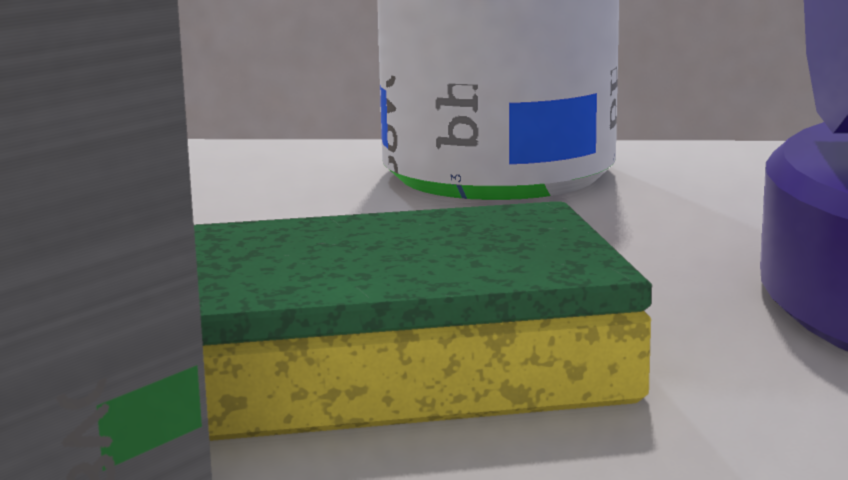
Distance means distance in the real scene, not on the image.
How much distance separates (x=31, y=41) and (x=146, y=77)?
2.2 cm

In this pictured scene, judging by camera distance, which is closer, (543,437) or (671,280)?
(543,437)

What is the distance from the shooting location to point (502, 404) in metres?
0.262

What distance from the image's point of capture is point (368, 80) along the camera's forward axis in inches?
34.28

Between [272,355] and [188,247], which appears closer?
[188,247]

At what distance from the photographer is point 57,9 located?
19.2 cm

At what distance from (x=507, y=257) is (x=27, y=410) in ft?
0.368

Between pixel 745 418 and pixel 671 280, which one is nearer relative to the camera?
pixel 745 418

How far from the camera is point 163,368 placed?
219mm

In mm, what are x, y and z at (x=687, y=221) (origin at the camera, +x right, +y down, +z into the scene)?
(78, -5, 396)

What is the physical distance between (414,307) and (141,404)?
5.9 centimetres

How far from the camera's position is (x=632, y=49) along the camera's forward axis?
2.778 ft

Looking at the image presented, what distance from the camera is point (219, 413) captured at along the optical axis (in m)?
0.253

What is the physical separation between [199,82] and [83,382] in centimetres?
69.4

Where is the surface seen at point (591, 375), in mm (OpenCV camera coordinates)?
(33, 27, 264)

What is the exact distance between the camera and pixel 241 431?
25.5 centimetres

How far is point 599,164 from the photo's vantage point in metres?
0.431
